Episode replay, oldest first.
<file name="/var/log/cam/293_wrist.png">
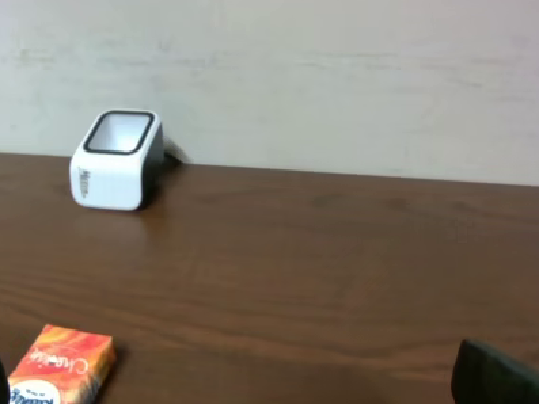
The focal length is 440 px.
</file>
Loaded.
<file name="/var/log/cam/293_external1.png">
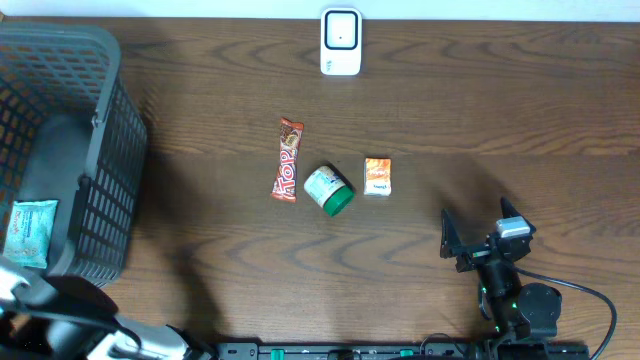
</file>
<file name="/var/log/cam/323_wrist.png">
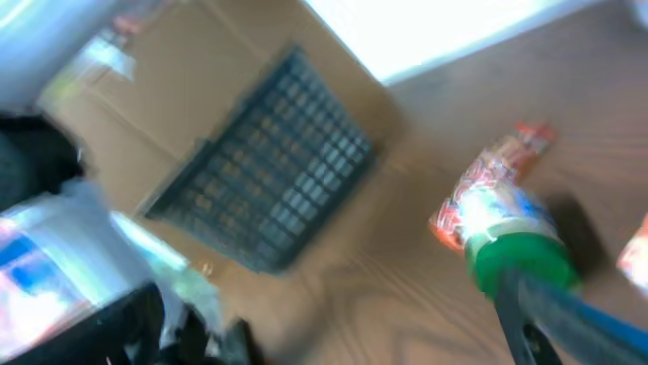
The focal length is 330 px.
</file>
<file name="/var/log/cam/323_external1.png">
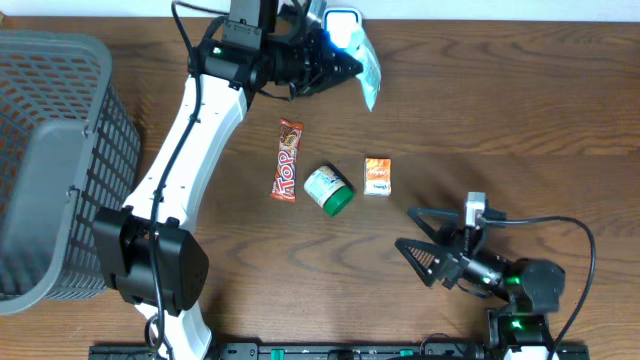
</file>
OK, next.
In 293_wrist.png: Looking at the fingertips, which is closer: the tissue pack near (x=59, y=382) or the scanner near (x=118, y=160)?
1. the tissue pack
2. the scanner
1
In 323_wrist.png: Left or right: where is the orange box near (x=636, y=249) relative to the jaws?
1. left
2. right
2
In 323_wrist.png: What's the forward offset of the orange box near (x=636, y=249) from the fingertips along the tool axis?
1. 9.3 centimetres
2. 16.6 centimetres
1
